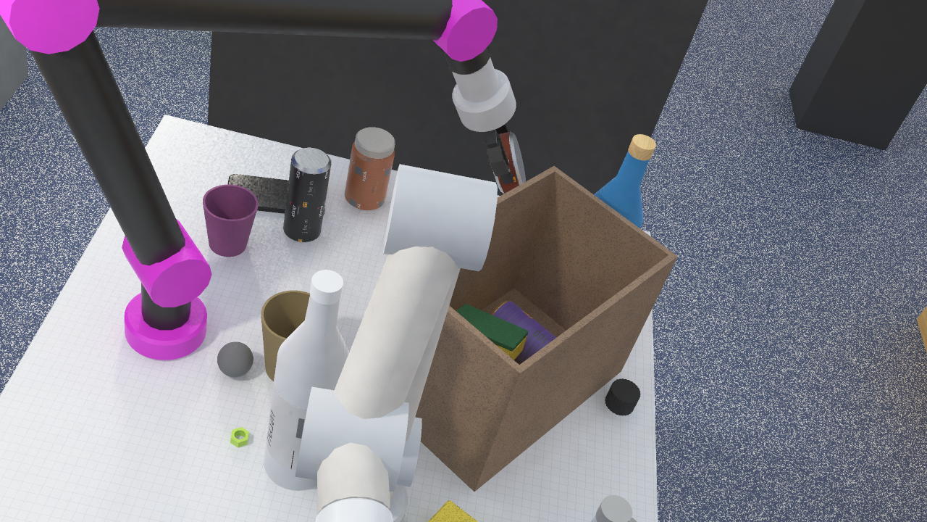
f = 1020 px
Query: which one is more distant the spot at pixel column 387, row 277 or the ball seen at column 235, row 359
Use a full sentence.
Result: Measured from the camera, the farther of the spot at pixel column 387, row 277 and the ball seen at column 235, row 359 is the ball seen at column 235, row 359.
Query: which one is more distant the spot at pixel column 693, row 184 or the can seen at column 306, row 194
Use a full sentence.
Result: Measured from the camera, the farther of the spot at pixel column 693, row 184 and the can seen at column 306, row 194 is the spot at pixel column 693, row 184.
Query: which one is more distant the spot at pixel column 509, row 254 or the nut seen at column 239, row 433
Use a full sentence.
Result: Measured from the camera, the farther of the spot at pixel column 509, row 254 and the nut seen at column 239, row 433 is the spot at pixel column 509, row 254.
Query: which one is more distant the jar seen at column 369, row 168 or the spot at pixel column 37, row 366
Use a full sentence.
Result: Measured from the camera, the farther of the jar seen at column 369, row 168 and the spot at pixel column 37, row 366 is the jar seen at column 369, row 168.
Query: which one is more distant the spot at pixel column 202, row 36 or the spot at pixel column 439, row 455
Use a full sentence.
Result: Measured from the camera, the farther of the spot at pixel column 202, row 36 and the spot at pixel column 439, row 455 is the spot at pixel column 202, row 36.
